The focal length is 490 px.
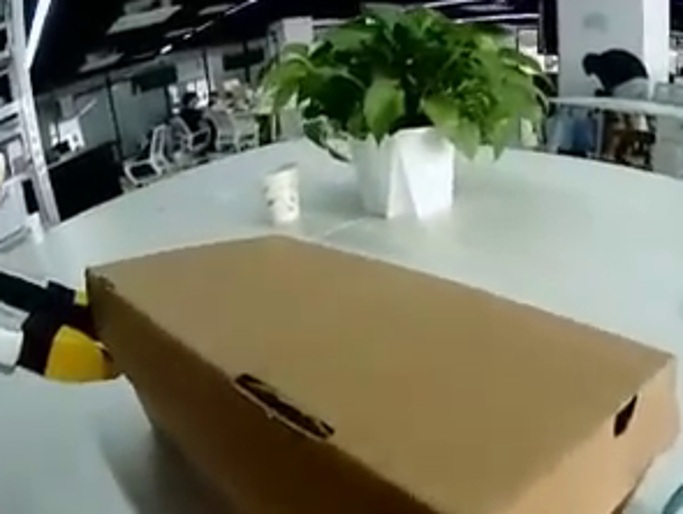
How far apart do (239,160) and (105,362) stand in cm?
138.9

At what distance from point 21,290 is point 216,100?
6.394 metres

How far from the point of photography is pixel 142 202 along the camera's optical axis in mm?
1268

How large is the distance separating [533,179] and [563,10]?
5.206 metres

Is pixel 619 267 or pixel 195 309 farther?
pixel 619 267

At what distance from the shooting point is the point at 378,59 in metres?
0.594

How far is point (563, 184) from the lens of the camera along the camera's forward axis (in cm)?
80.6

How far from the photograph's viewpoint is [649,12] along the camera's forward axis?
13.721ft

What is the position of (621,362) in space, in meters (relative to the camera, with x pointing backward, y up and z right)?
(-0.130, -0.030, 0.085)

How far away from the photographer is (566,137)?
401.6cm

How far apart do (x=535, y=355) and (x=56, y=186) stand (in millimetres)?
2617

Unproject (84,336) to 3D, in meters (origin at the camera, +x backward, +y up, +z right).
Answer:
(-0.260, -0.037, -0.154)

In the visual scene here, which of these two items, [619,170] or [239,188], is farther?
[239,188]

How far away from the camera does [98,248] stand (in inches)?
35.44

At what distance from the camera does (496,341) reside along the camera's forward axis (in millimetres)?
147

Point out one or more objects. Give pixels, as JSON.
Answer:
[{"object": "potted green plant", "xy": [408, 103]}]

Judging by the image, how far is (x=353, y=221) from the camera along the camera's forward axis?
707 millimetres

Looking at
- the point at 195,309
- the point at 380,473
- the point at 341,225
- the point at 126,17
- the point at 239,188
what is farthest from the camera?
the point at 126,17
